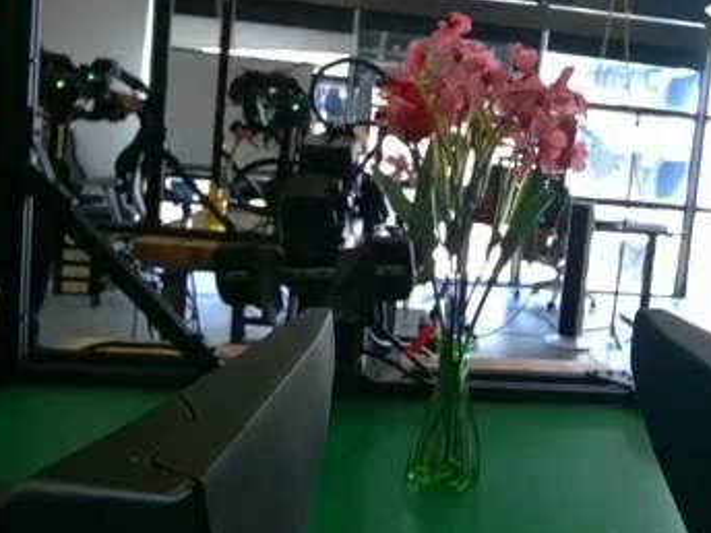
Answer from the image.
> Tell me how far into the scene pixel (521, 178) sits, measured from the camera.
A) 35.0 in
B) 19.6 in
B
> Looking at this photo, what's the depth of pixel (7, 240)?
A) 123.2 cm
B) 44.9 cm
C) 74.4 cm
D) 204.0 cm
C
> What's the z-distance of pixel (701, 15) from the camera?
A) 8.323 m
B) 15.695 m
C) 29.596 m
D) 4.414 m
D
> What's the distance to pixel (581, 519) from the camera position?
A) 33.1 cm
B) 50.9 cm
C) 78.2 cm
B
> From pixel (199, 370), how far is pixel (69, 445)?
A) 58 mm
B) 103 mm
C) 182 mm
C
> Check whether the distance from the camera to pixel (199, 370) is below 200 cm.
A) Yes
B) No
A
